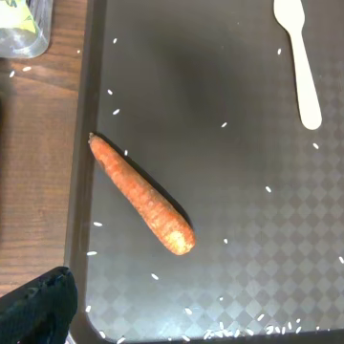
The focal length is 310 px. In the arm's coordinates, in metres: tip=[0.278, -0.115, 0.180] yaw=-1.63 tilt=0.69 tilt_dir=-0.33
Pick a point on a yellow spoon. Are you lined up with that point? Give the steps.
Yellow spoon: pixel (301, 57)
Spot straight below the gripper: (173, 252)
Offset right in the image ≈ 0.128 m
Offset up in the image ≈ 0.198 m
Image right, in the arm's axes = (cos(yaw), sin(yaw)) = (cos(-1.63), sin(-1.63)) = (-0.059, -0.998)
Image up, in the arm's axes = (-sin(yaw), cos(yaw)) = (0.998, -0.059)
Move = offset right × image right + offset up × image up = 0.128 × (-0.059, -0.998) + 0.198 × (0.998, -0.059) = (0.190, -0.139) m
New position = tip + move = (0.278, -0.115) + (0.190, -0.139) = (0.468, -0.254) m
Length of the move = √(0.190² + (-0.139)²) = 0.235 m
Lined up (within 0.02 m)? 0.235 ≥ 0.02, so no
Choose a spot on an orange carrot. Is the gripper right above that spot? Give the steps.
Orange carrot: pixel (142, 194)
Spot straight below the gripper: (173, 252)
Offset right in the image ≈ -0.027 m
Offset up in the image ≈ 0.046 m
Image right, in the arm's axes = (cos(yaw), sin(yaw)) = (cos(-1.63), sin(-1.63)) = (-0.059, -0.998)
Image up, in the arm's axes = (-sin(yaw), cos(yaw)) = (0.998, -0.059)
Move = offset right × image right + offset up × image up = -0.027 × (-0.059, -0.998) + 0.046 × (0.998, -0.059) = (0.048, 0.024) m
New position = tip + move = (0.278, -0.115) + (0.048, 0.024) = (0.326, -0.091) m
Length of the move = √(0.048² + 0.024²) = 0.054 m
Lined up (within 0.02 m)? 0.054 ≥ 0.02, so no
